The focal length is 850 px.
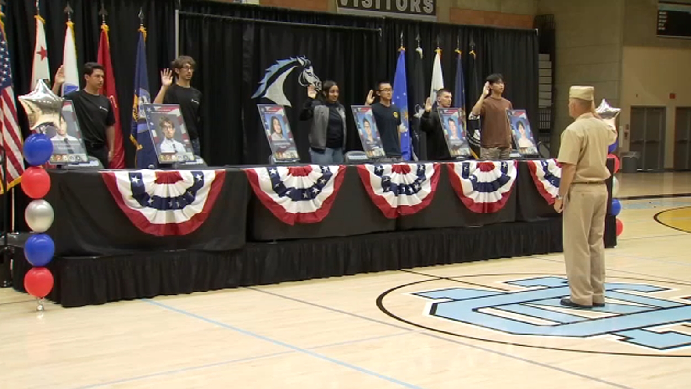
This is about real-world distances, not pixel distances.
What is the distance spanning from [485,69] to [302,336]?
35.0 ft

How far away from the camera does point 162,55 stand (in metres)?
10.7

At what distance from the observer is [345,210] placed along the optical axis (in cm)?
752

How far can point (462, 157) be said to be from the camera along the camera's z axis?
8925 millimetres

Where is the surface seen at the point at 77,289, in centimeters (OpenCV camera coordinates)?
(-192, 68, 612)

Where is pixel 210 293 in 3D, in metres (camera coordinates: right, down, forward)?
(-1.06, 0.78, 6.71)

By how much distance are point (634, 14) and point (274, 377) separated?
62.1ft

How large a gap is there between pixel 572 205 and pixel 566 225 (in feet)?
0.51

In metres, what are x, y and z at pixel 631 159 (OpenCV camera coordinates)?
(7.37, -0.91, 22.06)

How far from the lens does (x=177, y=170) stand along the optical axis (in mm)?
6610

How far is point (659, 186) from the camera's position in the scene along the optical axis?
59.6ft

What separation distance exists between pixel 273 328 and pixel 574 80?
56.2 feet

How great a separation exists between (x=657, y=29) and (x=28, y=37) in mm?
16867

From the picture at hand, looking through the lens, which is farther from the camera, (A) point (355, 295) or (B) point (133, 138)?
(B) point (133, 138)

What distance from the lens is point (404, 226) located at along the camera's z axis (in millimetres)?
7993

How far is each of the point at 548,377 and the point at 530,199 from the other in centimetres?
463

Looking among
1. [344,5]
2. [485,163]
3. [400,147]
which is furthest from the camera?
[344,5]

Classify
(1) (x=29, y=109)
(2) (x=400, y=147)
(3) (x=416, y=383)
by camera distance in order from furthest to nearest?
(2) (x=400, y=147), (1) (x=29, y=109), (3) (x=416, y=383)

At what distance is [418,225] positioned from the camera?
804cm

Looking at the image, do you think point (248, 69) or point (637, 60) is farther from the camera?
point (637, 60)

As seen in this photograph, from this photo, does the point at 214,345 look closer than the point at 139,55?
Yes

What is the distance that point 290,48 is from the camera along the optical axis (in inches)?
482

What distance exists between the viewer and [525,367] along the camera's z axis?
4540 millimetres
